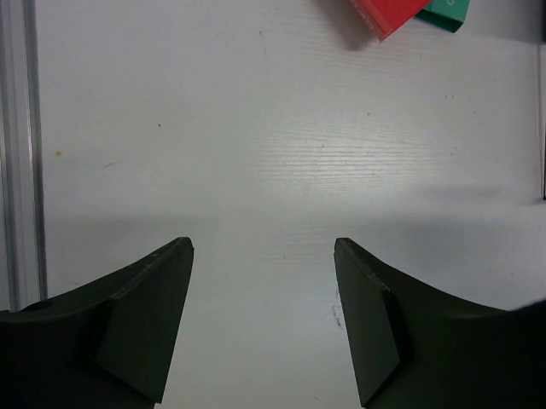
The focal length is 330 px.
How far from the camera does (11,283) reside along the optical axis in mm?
273

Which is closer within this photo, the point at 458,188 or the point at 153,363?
the point at 153,363

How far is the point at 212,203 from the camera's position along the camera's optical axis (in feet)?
0.975

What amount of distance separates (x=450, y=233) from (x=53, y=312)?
14.28 inches

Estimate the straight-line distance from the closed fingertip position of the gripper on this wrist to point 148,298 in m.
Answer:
0.059

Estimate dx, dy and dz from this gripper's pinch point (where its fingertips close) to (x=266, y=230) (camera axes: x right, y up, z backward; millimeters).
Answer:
(-2, -3, -160)

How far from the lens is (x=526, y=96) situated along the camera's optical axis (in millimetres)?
349

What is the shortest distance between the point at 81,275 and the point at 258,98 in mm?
217

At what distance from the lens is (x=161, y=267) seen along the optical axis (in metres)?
0.112

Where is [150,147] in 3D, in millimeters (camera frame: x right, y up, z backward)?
(-106, 52, -283)

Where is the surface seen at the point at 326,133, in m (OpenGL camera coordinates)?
(0.047, 0.071, -0.311)

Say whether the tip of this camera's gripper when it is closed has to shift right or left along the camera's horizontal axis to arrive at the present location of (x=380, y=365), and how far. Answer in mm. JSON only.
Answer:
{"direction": "right", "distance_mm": 33}

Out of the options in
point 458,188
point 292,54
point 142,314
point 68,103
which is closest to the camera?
point 142,314

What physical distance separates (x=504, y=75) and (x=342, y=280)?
338 mm

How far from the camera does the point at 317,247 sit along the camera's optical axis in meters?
0.321

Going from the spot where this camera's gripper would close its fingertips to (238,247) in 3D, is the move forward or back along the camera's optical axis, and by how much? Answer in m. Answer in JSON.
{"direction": "forward", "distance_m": 0.157}

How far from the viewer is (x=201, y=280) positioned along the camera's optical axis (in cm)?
30.3

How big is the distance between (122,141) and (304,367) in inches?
10.72

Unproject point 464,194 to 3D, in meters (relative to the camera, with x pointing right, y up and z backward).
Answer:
(0.198, 0.015, -0.346)

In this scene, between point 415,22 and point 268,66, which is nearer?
point 268,66

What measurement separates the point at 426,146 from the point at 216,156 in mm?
207

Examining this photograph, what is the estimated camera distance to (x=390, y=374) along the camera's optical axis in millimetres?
80

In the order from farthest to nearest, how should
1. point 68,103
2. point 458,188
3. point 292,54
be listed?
point 458,188, point 292,54, point 68,103

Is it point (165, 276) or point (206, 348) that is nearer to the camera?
point (165, 276)

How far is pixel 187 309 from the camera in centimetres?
30.3

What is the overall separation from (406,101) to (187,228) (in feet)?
0.791

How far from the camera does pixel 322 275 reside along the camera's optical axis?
325mm
